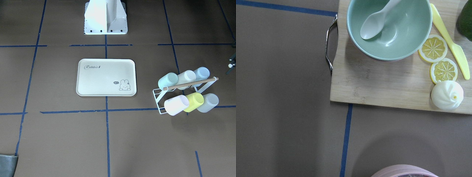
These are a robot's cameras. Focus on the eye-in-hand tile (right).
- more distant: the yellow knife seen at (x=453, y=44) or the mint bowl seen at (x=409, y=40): yellow knife
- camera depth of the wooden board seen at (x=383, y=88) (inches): 13.7
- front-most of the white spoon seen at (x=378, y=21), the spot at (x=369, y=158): white spoon seen at (x=378, y=21)
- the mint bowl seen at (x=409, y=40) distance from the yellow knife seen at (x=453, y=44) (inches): 4.7
